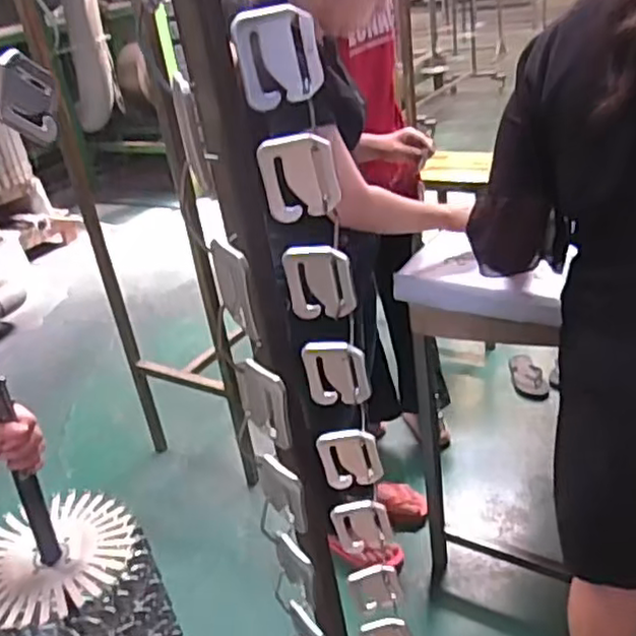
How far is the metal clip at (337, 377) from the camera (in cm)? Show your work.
Edges: (305, 373), (366, 373)
Actual size ≈ 3.4 cm
Size in the image = 366 − 305 = 61 px
Focal length ≈ 670 px
Depth = focal length × actual size ÷ size in the image = 670 × 3.4 ÷ 61 = 37.3 cm
